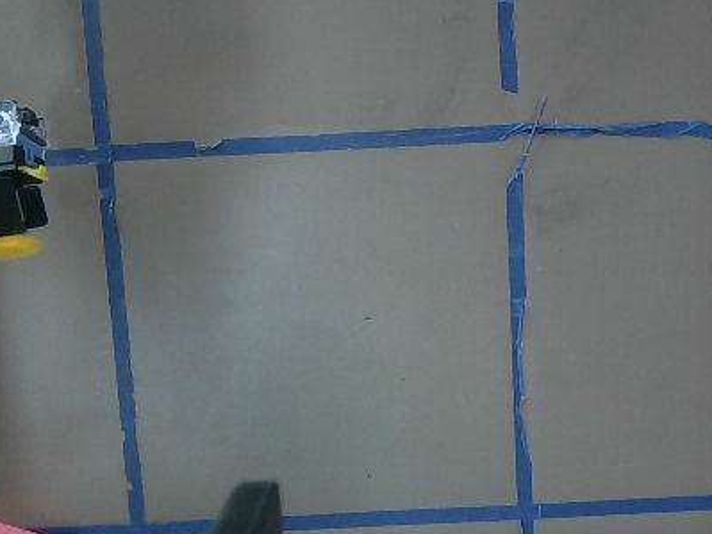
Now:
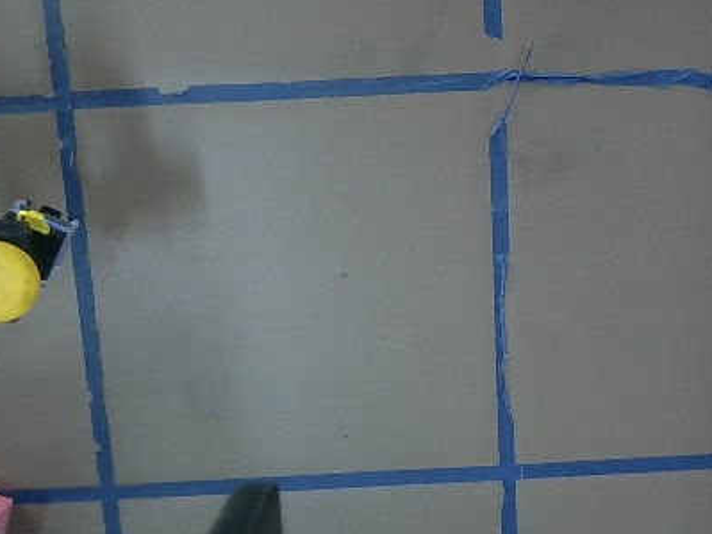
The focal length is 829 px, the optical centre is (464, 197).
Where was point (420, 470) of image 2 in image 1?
[440, 510]
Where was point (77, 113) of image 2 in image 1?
[117, 165]
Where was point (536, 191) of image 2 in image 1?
[551, 238]
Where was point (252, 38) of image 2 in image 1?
[282, 94]
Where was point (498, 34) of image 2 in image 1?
[514, 89]
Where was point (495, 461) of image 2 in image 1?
[513, 501]
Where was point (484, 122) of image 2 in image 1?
[501, 172]
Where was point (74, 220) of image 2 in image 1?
[111, 266]
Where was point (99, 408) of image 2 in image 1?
[131, 447]
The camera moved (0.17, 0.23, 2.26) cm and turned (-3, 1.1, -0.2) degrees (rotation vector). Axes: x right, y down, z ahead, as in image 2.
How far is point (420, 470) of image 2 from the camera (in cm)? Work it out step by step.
In image 1: (440, 510)
Lens distortion: small
Corrected for the turn = (440, 510) rotated by (3, -1.1, 0.2) degrees = (424, 461)
Shift in y = 461 - 470 = -9 px, too small to triangulate
Depth by eye ≈ 50.2 cm
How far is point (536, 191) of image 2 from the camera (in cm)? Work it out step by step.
In image 1: (551, 238)
Lens distortion: small
Corrected for the turn = (551, 238) rotated by (3, -1.1, 0.2) degrees = (535, 195)
Shift in y = 195 - 191 = 4 px, too small to triangulate
Depth by eye ≈ 47.8 cm
